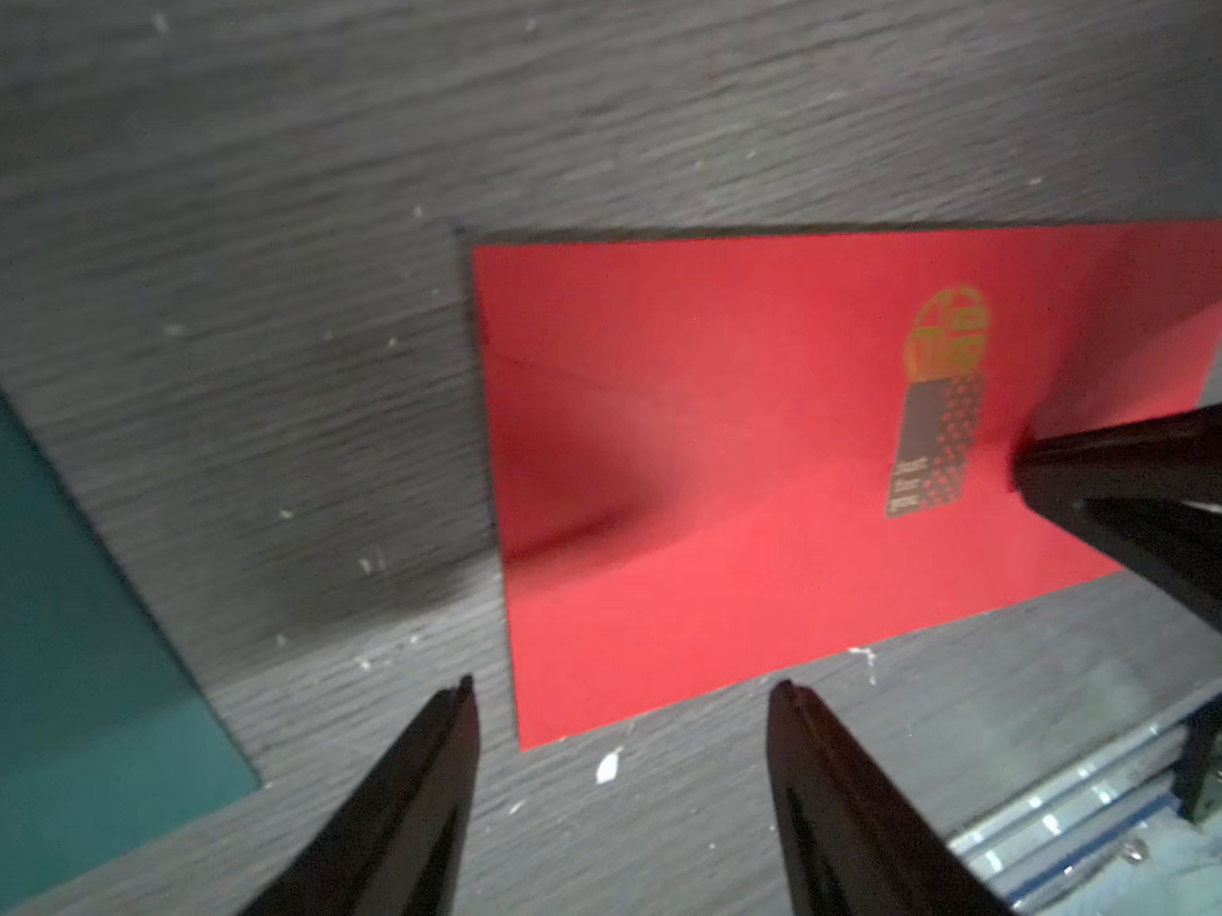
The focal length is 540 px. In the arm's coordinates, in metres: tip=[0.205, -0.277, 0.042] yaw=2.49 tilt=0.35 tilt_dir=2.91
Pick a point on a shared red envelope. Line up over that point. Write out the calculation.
Shared red envelope: pixel (704, 454)
Spot straight below the gripper: (567, 616)
Gap right in the picture ≈ 0.032 m
Gap up in the picture ≈ 0.033 m
Picture right, in the arm's axes = (cos(yaw), sin(yaw)) = (cos(2.49), sin(2.49)) = (-0.795, 0.606)
Picture up, in the arm's axes = (-sin(yaw), cos(yaw)) = (-0.606, -0.795)
Move = gap right × picture right + gap up × picture up = 0.032 × (-0.795, 0.606) + 0.033 × (-0.606, -0.795) = (-0.045, -0.007) m
Goal = tip + move = (0.205, -0.277) + (-0.045, -0.007) = (0.160, -0.284) m
Distance to move = √((-0.045)² + (-0.007)²) = 0.046 m
Already lined up (within 0.02 m)? 0.046 ≥ 0.02, so no
